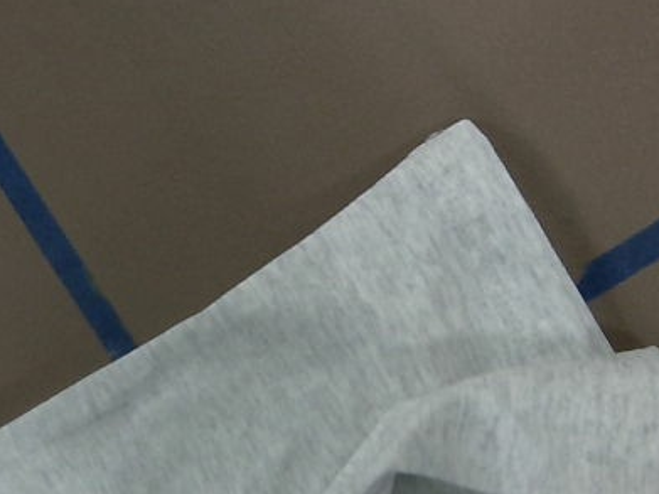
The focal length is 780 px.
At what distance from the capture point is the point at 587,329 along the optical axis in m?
0.224

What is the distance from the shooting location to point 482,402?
0.212 metres

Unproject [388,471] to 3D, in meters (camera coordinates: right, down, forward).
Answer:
(0.016, 0.061, 0.216)

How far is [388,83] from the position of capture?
0.238 meters

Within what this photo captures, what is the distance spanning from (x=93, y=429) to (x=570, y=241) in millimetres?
158

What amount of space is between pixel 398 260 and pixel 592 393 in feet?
0.210

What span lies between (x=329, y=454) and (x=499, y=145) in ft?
0.347

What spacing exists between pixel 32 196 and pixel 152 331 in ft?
0.198

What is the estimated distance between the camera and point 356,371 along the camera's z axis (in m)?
0.235

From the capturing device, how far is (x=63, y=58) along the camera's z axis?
25.3 centimetres

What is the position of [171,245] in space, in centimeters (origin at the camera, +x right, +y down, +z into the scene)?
(-5.1, -0.1, 25.0)

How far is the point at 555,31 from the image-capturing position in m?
0.230

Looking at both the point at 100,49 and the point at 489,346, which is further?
the point at 100,49

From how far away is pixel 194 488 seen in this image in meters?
0.242

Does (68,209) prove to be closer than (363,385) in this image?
No

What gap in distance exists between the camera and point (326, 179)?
0.242 meters

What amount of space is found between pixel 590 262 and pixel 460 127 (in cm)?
5.5

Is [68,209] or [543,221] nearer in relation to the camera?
[543,221]

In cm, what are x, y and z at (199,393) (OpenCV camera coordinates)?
(-4.0, 4.5, 24.2)

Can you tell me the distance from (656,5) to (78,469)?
0.225m

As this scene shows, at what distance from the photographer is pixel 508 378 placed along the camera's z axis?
0.214m
